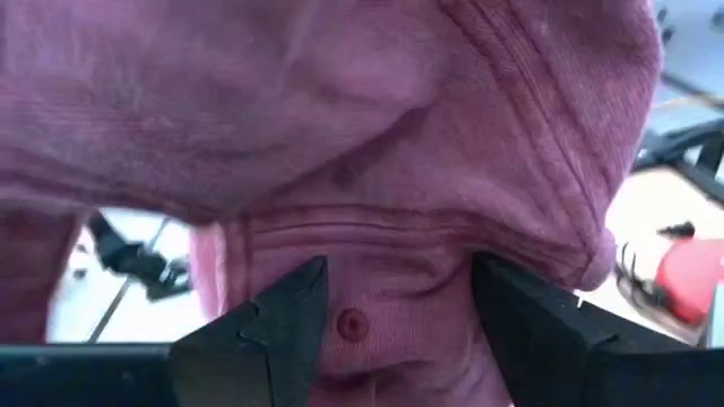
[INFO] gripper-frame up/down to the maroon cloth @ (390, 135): 3.9 centimetres up
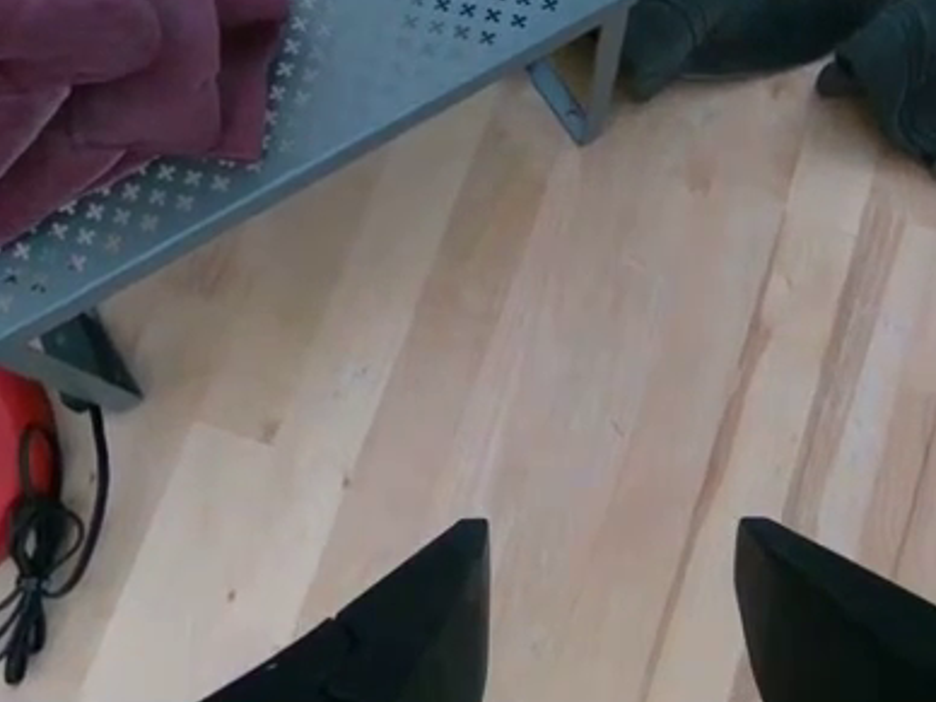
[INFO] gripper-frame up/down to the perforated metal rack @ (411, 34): 9.3 centimetres up
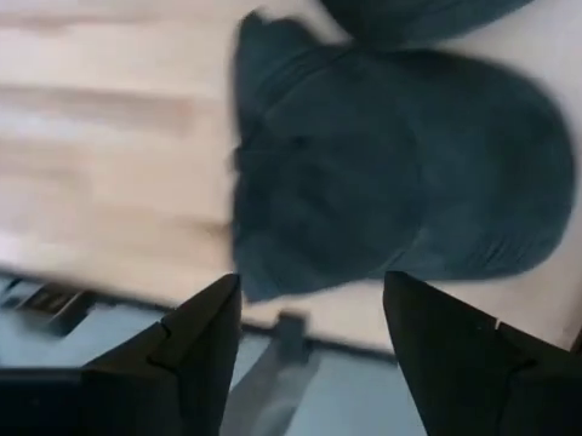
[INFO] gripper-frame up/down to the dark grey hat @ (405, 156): 1.2 centimetres up
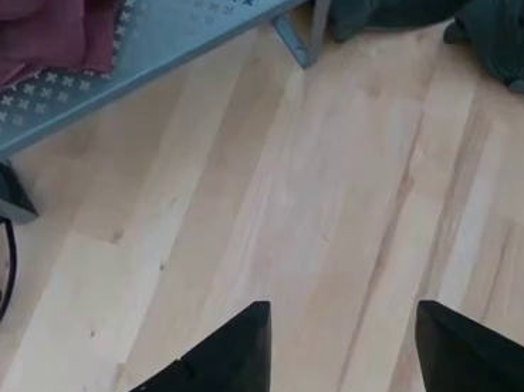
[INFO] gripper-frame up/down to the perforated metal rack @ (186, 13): 9.3 centimetres up
